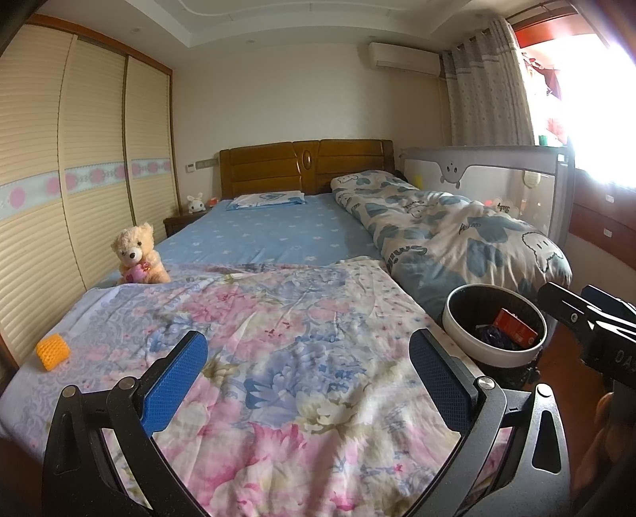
The depth of pixel x=235, y=170 is 90.8 inches.
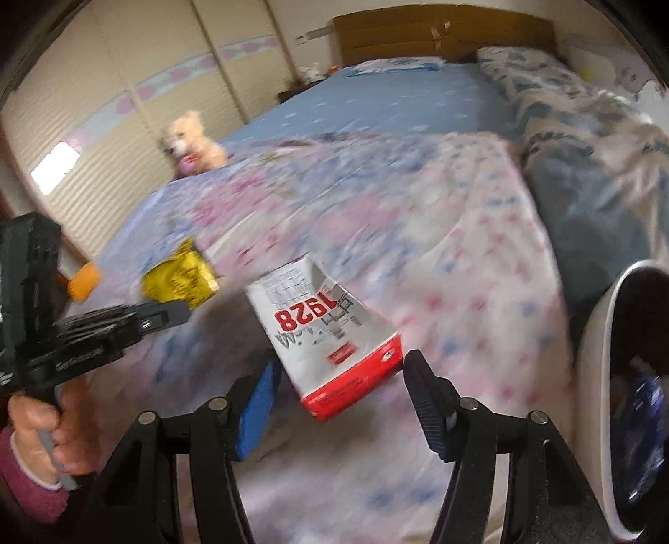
The depth of pixel x=325, y=111 is 30.5 inches.
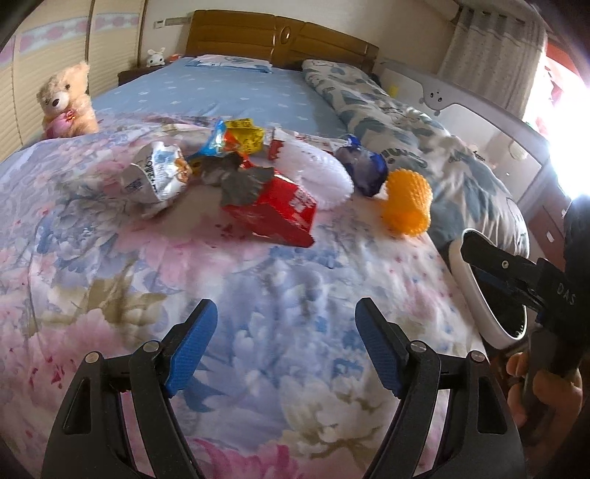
The depth of pixel x=212, y=307 is 4.3 inches.
